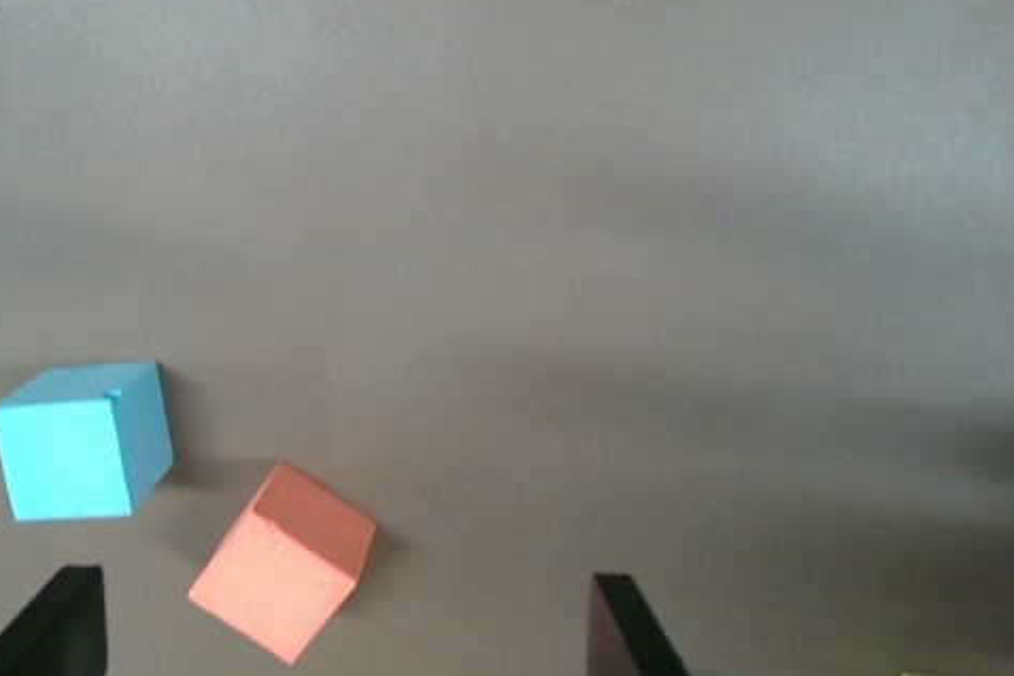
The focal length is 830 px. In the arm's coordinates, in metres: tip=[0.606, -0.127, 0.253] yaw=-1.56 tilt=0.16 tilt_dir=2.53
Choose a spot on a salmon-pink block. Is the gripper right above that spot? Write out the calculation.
Salmon-pink block: at (288, 562)
Where the gripper would land: (425, 318)
Gap right in the image ≈ -0.063 m
Gap up in the image ≈ -0.105 m
Image right, in the arm's axes = (cos(yaw), sin(yaw)) = (cos(-1.56), sin(-1.56)) = (0.011, -1.000)
Image up, in the arm's axes = (-sin(yaw), cos(yaw)) = (1.000, 0.011)
Move = gap right × image right + gap up × image up = -0.063 × (0.011, -1.000) + (-0.105) × (1.000, 0.011) = (-0.106, 0.062) m
Target = tip + move = (0.606, -0.127) + (-0.106, 0.062) = (0.500, -0.065) m
Distance to move = √((-0.106)² + 0.062²) = 0.123 m
Lined up (within 0.02 m)? 0.123 ≥ 0.02, so no
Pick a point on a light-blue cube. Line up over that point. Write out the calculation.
Light-blue cube: at (83, 438)
Where the gripper would land: (425, 318)
Gap right in the image ≈ -0.158 m
Gap up in the image ≈ -0.045 m
Image right, in the arm's axes = (cos(yaw), sin(yaw)) = (cos(-1.56), sin(-1.56)) = (0.011, -1.000)
Image up, in the arm's axes = (-sin(yaw), cos(yaw)) = (1.000, 0.011)
Move = gap right × image right + gap up × image up = -0.158 × (0.011, -1.000) + (-0.045) × (1.000, 0.011) = (-0.047, 0.158) m
Target = tip + move = (0.606, -0.127) + (-0.047, 0.158) = (0.559, 0.031) m
Distance to move = √((-0.047)² + 0.158²) = 0.165 m
Lined up before the move (within 0.02 m)? 0.165 ≥ 0.02, so no
